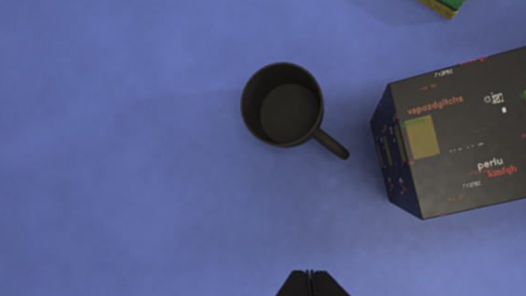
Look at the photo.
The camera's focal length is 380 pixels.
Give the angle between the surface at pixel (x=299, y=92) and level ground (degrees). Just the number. 0
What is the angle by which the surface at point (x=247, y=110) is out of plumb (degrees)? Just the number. 2
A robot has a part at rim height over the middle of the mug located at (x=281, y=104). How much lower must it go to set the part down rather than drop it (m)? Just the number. 0.057
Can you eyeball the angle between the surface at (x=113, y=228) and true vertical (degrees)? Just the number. 90
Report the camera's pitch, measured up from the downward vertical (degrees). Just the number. 13
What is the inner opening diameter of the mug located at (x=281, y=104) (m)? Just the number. 0.071
